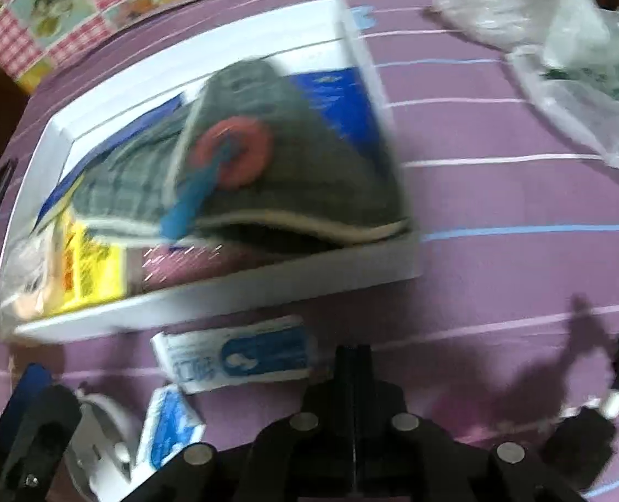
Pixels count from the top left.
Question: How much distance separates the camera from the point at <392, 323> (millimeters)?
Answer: 131 millimeters.

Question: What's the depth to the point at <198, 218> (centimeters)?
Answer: 9.8 centimeters.

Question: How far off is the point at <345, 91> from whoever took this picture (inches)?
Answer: 7.3 inches.

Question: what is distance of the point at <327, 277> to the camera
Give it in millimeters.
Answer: 123 millimeters.

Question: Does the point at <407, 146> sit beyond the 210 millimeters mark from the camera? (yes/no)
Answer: No.

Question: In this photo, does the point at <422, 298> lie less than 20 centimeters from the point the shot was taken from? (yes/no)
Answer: Yes.

